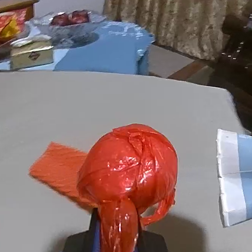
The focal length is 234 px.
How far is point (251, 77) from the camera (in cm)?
111.0
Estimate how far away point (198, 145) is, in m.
0.405
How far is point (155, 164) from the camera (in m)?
0.120
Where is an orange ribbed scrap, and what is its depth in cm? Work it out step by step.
Pixel: (60, 169)
Edge pixels: (58, 193), (83, 151)
Span in pixels = √((83 − 58)² + (193 − 151)²) = 49 px
Physical span ≈ 7.0 cm
Distance = focal length × physical span / span in pixels = 234 × 7.0 / 49 = 33.4 cm
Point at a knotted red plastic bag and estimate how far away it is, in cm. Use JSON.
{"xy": [128, 172], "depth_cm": 11.5}
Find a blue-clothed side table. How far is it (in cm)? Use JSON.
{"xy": [106, 47], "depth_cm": 71.1}
